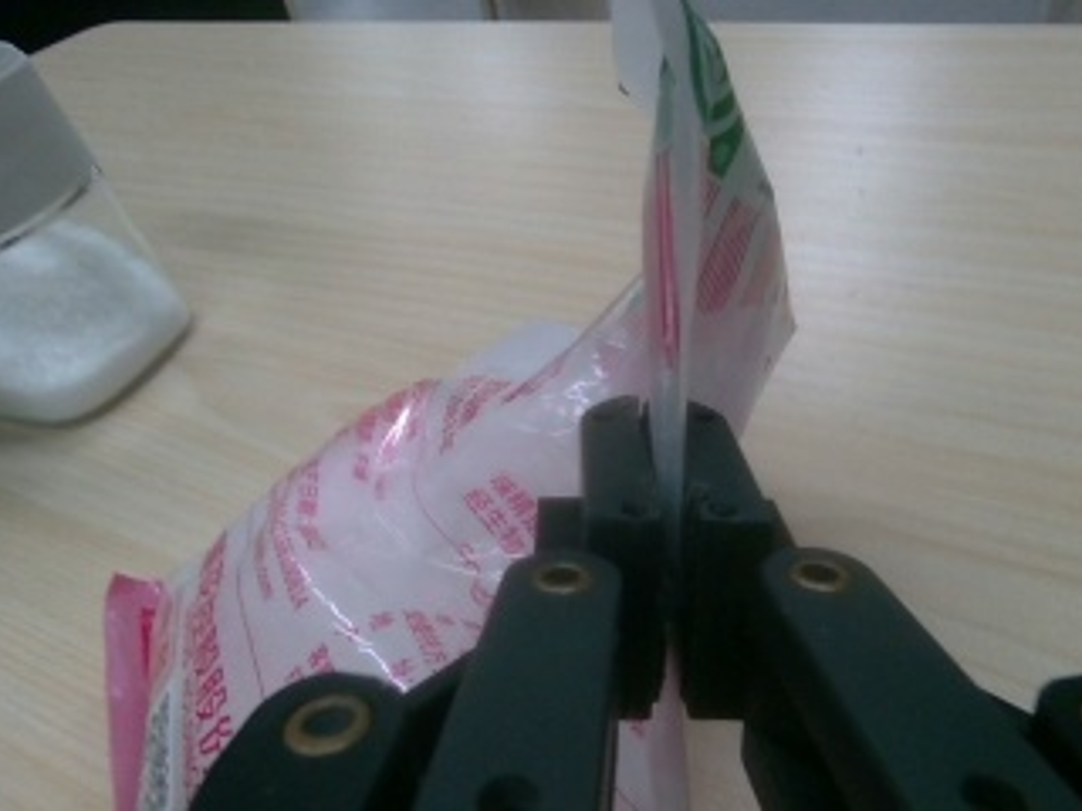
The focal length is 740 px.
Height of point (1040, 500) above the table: 0 mm.
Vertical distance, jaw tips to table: 80 mm.
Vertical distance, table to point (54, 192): 71 mm.
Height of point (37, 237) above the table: 62 mm.
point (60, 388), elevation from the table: 15 mm.
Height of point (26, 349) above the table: 31 mm.
